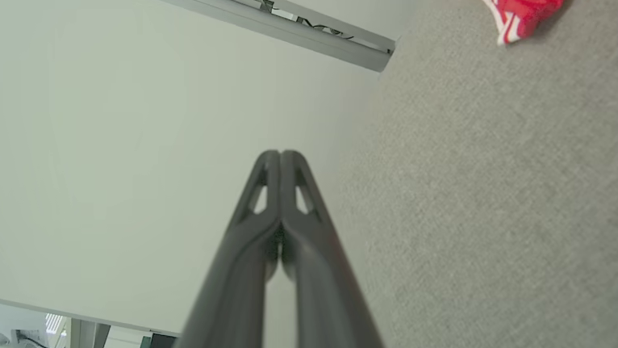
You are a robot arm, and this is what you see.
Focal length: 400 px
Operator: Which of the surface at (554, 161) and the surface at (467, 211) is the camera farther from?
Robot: the surface at (467, 211)
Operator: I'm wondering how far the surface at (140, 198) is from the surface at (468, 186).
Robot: 0.807 metres
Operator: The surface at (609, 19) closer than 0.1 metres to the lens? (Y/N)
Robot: N
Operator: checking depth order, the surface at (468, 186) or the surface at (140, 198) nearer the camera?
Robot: the surface at (468, 186)
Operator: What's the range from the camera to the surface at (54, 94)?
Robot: 0.715 metres
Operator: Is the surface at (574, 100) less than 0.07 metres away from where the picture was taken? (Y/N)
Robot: N
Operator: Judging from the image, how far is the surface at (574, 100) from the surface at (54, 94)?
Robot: 0.816 metres
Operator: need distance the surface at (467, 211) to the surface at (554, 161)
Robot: 0.057 metres
